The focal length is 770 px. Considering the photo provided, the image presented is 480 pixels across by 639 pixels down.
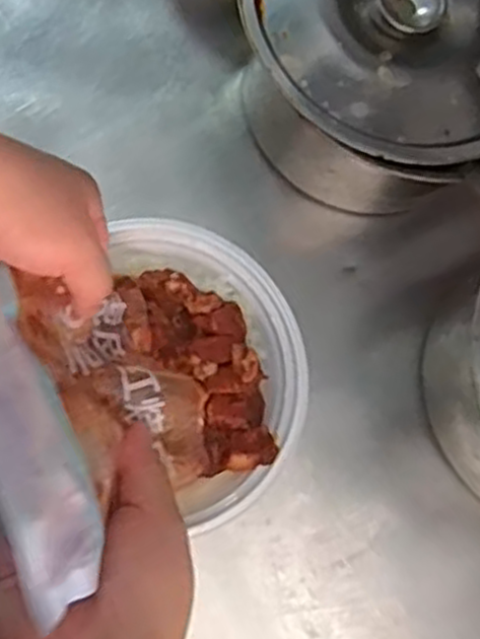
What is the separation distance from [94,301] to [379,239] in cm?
38.3

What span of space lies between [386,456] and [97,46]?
32.7 centimetres

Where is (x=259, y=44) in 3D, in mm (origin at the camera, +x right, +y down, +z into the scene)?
(11, -151, 412)

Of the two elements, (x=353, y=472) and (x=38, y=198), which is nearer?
(x=38, y=198)

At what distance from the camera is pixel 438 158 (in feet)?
1.414

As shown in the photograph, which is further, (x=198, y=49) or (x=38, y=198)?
(x=198, y=49)

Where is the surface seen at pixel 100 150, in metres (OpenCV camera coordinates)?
(-0.092, -0.112, 0.498)

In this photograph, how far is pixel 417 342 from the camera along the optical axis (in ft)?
1.764

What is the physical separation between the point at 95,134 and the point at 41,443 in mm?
280

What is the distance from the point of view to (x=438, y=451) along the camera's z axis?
1.673ft

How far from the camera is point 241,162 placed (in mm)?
521

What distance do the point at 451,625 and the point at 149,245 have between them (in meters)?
0.276

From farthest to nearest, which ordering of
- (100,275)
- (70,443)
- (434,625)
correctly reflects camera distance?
(434,625), (100,275), (70,443)

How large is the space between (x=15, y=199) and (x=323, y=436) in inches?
10.61

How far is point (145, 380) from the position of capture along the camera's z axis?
1.202ft

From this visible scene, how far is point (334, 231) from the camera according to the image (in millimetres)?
546

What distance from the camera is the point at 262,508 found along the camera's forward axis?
1.562 feet

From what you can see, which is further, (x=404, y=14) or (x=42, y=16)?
(x=42, y=16)

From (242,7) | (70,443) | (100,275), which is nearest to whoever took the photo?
(70,443)

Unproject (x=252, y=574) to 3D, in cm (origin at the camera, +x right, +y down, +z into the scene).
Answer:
(0.5, 14.3, 46.9)

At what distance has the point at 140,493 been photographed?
1.112 feet

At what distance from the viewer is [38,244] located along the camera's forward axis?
30.4cm

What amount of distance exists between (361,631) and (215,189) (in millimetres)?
276
